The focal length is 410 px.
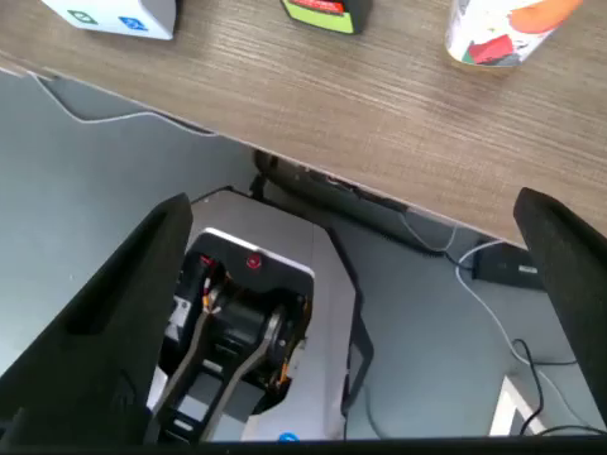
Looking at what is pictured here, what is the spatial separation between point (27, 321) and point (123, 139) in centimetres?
59.9

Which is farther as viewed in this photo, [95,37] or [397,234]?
[397,234]

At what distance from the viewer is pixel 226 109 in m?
0.341

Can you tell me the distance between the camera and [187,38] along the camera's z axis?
34.6 centimetres

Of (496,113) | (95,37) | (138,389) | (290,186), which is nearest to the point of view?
(138,389)

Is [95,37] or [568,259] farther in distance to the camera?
[95,37]

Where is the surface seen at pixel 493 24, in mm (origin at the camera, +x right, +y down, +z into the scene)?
(100, -106, 213)

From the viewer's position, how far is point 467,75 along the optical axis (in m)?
0.301

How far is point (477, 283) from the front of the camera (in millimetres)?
988

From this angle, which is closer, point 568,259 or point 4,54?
point 568,259

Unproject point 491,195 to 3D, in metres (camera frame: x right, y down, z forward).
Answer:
(0.137, -0.024, 0.299)

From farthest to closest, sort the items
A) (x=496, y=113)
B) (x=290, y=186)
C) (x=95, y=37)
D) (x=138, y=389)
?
1. (x=290, y=186)
2. (x=95, y=37)
3. (x=496, y=113)
4. (x=138, y=389)

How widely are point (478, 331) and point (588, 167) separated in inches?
31.40

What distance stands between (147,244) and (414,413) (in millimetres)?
1088

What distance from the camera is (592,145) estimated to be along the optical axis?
0.283m

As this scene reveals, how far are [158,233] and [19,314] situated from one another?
4.582ft

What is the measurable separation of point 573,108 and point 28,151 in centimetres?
136.2

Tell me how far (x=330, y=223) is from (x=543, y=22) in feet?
2.815

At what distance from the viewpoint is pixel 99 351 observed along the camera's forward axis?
74 millimetres

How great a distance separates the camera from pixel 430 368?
101.9cm

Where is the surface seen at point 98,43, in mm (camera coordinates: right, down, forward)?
(-176, -158, 364)

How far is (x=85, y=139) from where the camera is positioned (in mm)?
1183

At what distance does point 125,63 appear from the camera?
358 mm
